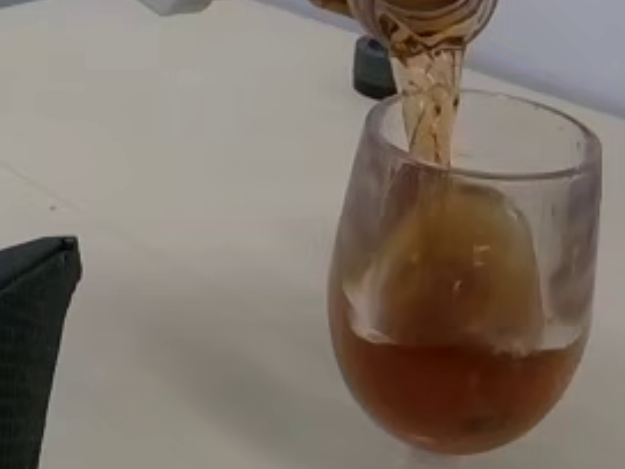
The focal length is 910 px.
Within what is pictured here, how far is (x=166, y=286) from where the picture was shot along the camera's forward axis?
44.7 centimetres

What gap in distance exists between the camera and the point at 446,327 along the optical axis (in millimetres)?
208

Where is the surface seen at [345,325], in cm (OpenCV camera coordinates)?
(0.8, 2.2, 22.5)

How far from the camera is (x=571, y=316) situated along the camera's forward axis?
0.22 metres

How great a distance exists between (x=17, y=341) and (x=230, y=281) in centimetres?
37.1

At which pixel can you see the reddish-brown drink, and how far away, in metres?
[426, 97], 0.233 metres

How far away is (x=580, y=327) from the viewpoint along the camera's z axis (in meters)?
0.22

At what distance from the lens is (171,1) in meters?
0.22

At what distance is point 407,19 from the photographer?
0.751ft

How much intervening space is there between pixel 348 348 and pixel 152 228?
28.3 cm

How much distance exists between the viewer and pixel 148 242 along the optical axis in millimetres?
480

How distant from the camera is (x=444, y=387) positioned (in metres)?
0.21

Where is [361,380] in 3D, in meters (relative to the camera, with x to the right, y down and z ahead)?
(0.012, 0.035, 0.226)

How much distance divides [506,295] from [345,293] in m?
0.04
